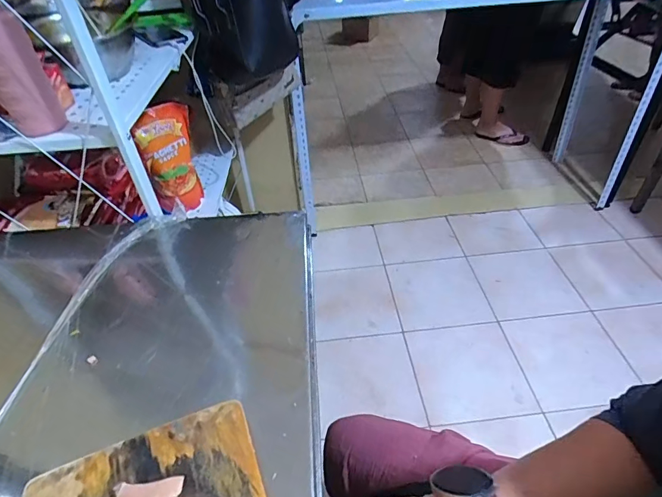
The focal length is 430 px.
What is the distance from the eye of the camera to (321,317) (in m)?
1.325

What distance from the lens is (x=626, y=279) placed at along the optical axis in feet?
4.552

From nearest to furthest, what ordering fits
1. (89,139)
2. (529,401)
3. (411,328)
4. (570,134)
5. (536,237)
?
(89,139), (529,401), (411,328), (536,237), (570,134)

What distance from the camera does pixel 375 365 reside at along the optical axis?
1250mm

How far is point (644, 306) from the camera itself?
1315mm

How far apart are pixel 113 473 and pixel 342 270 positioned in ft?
3.878

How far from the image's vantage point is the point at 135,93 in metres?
0.737

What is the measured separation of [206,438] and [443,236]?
1360mm

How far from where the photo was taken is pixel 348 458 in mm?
615

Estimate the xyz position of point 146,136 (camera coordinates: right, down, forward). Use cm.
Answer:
(-39.6, -23.9, 91.6)

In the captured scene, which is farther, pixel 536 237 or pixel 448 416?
pixel 536 237

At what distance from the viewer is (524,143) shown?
198.6 cm

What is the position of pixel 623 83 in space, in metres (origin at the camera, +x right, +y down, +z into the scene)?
(1.248, -0.706, 1.827)

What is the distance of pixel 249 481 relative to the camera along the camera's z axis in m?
0.350

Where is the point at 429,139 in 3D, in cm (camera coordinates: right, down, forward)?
(49.0, -54.0, 212.7)

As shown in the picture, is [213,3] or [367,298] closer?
[213,3]

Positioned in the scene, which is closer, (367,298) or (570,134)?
(367,298)

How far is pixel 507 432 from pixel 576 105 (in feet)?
4.150

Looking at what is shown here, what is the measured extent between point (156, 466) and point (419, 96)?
233.2cm

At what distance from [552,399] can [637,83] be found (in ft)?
5.173

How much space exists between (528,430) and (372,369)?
42.4 centimetres

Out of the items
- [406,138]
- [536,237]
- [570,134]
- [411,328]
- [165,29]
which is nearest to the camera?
[165,29]

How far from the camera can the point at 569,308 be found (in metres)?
1.327
